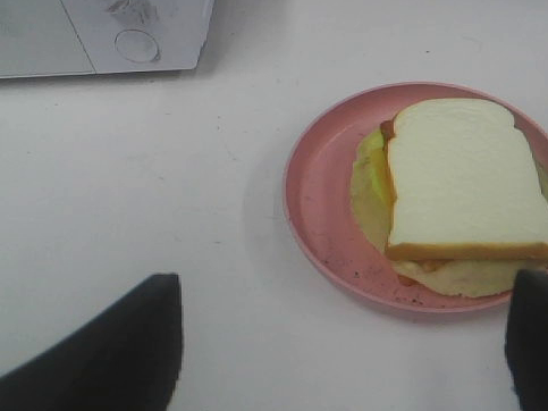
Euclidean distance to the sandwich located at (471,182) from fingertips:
28.1 cm
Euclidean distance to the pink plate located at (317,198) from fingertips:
31.8 cm
